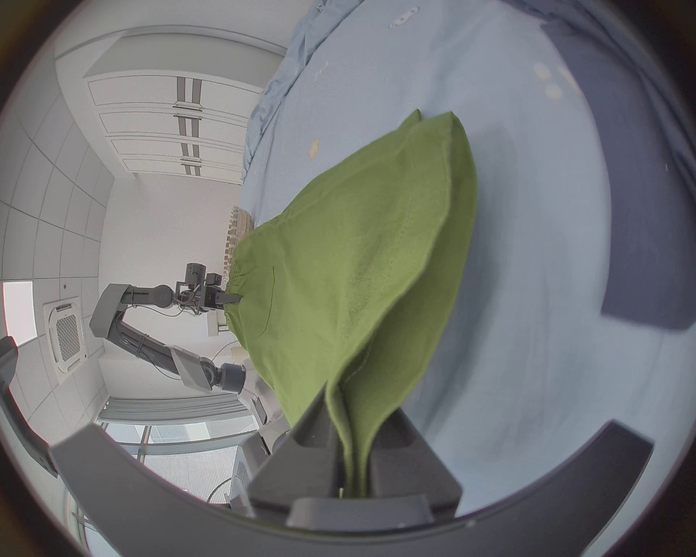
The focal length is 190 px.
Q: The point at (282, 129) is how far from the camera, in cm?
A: 43.3 centimetres or so.
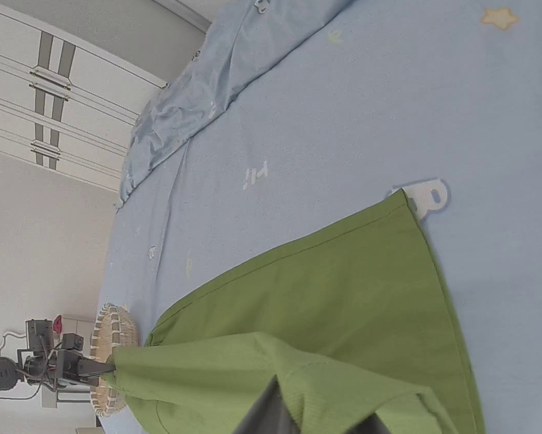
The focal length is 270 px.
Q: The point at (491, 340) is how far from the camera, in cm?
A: 12.0 centimetres or so.
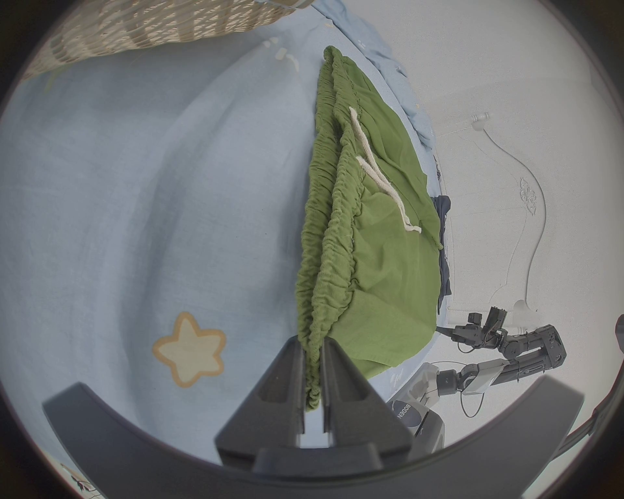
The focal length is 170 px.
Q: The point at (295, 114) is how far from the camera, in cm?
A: 11.4 centimetres or so.
